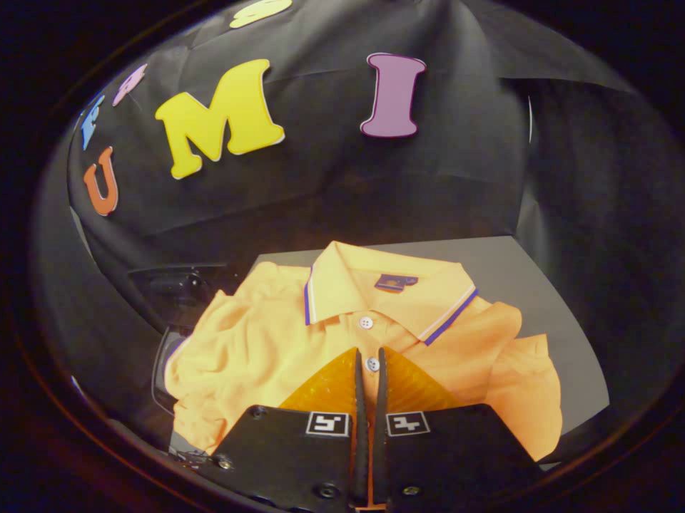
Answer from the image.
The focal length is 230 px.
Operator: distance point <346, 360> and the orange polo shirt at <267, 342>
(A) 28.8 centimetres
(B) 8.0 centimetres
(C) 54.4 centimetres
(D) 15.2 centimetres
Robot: (B) 8.0 centimetres
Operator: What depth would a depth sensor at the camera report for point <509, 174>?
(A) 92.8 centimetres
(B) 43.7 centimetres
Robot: (B) 43.7 centimetres
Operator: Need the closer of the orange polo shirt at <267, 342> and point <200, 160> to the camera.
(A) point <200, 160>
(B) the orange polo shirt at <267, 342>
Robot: (B) the orange polo shirt at <267, 342>
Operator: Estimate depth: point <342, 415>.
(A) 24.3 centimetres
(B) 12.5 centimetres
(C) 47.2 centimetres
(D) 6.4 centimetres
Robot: (D) 6.4 centimetres
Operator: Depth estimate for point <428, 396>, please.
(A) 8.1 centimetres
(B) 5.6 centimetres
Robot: (A) 8.1 centimetres
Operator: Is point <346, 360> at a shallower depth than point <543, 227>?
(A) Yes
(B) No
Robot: (A) Yes
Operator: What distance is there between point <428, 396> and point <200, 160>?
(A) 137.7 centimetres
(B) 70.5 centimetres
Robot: (B) 70.5 centimetres
